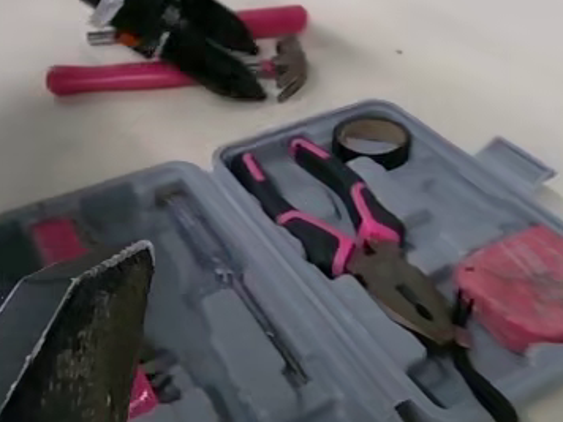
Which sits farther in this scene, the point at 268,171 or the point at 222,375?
the point at 268,171

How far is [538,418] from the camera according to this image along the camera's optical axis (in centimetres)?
22.1

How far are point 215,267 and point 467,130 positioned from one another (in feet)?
0.617

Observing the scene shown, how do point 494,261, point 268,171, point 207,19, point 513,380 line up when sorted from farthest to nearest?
point 207,19 → point 268,171 → point 494,261 → point 513,380

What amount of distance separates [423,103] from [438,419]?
0.789 ft

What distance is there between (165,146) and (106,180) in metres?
0.059

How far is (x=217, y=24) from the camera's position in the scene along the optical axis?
42.6 centimetres

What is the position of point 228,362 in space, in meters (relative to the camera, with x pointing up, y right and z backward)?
(-0.057, -0.020, -0.234)

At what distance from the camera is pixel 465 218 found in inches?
11.60

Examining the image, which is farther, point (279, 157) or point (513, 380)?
point (279, 157)

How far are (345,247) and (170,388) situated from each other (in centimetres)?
9.5

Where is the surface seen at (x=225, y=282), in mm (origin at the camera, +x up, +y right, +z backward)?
(-30, -25, -269)

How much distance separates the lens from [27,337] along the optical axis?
2.54 inches

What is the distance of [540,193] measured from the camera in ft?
1.057

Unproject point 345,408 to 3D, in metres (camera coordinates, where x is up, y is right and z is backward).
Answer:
(-0.070, 0.023, -0.217)

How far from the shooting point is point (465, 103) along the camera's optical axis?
39.9 centimetres

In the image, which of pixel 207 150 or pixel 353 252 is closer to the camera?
pixel 353 252

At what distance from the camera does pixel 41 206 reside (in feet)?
0.999

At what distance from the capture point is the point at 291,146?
0.338 m

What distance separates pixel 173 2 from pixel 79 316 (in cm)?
35.9

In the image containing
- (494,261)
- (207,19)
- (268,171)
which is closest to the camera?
(494,261)

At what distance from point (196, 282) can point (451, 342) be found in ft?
0.364

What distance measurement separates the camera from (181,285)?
271mm
